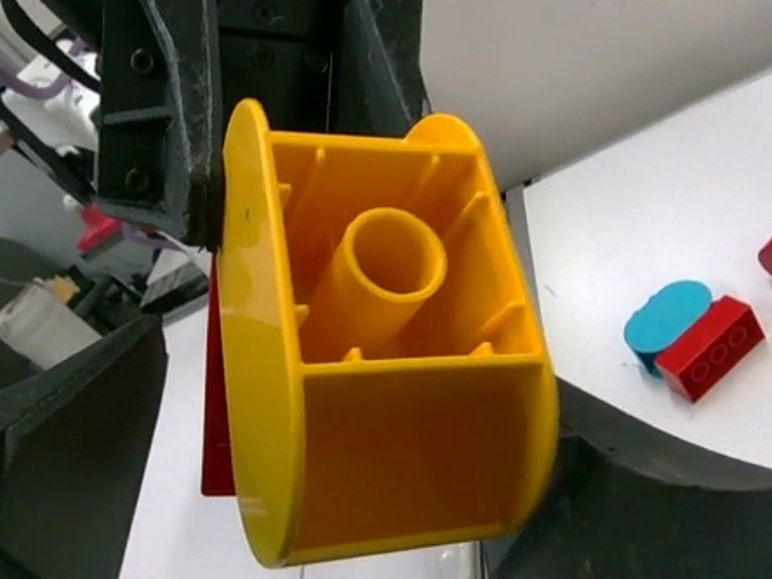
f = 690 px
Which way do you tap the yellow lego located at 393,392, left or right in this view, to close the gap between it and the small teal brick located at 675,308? Right.
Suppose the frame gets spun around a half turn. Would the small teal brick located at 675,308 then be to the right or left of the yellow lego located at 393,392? Left.
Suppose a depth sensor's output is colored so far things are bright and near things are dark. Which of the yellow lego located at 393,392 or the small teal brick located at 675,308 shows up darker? The yellow lego.
